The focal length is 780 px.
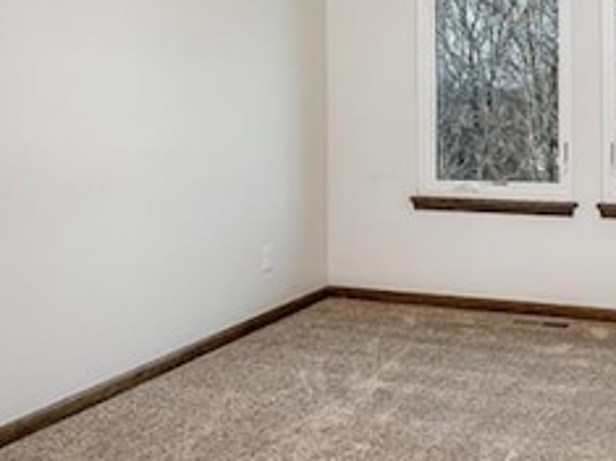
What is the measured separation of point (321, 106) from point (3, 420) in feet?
7.16

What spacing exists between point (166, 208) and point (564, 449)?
1884mm

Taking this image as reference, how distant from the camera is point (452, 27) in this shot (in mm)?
4057

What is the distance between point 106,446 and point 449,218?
6.60ft

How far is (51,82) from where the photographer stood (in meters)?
2.95

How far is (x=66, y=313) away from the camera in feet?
10.2

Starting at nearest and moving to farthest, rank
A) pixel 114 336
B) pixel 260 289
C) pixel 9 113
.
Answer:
pixel 9 113
pixel 114 336
pixel 260 289

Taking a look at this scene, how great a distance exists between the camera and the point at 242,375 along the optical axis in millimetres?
3427

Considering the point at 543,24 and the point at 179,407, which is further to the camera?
the point at 543,24

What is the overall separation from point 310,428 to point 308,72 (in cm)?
208

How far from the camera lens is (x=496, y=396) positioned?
117 inches

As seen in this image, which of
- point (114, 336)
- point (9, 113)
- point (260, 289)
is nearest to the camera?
point (9, 113)

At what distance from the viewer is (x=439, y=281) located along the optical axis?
4.25m

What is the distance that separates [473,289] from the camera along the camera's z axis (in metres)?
4.14

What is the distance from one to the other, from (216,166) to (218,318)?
69 centimetres

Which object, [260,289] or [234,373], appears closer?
[234,373]

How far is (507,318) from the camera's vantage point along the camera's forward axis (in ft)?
13.0

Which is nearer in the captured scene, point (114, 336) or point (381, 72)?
point (114, 336)

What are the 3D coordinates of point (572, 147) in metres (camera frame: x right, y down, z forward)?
(1.32, -0.40, 3.75)

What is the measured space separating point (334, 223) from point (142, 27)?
1685 millimetres

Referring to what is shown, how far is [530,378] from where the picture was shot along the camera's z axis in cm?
312

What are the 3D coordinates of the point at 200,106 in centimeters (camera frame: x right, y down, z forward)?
(-45, -56, 361)

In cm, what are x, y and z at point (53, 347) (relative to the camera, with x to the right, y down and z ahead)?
(-83, 38, 309)
